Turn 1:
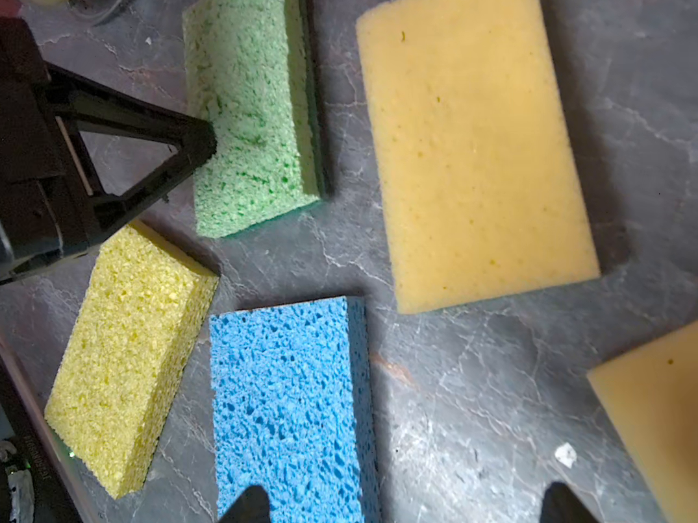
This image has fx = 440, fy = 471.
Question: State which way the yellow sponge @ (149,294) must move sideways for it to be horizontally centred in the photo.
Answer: right

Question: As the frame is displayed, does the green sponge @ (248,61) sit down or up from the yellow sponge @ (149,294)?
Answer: up

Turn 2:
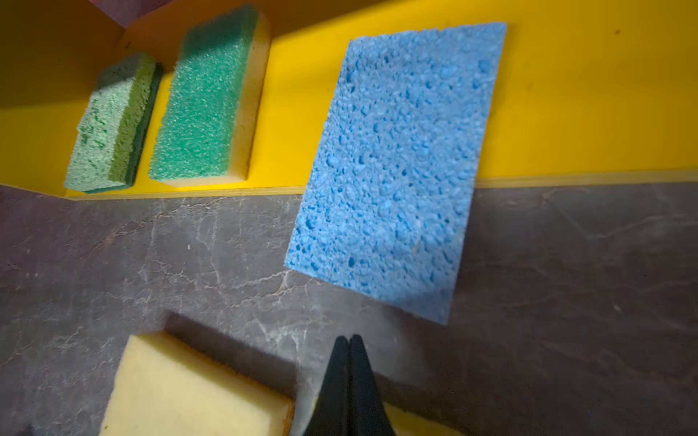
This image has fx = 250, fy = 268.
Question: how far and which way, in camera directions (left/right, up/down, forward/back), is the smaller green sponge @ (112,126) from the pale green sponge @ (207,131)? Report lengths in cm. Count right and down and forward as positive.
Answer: (-10.3, -1.8, +4.6)

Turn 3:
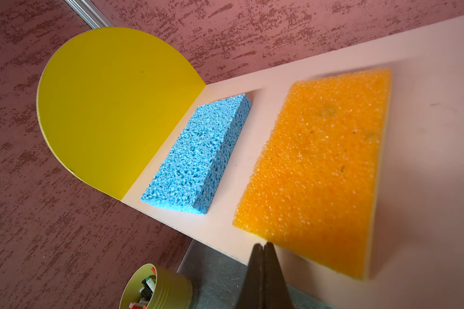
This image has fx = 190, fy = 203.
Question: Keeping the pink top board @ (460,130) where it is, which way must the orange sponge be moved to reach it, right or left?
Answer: right

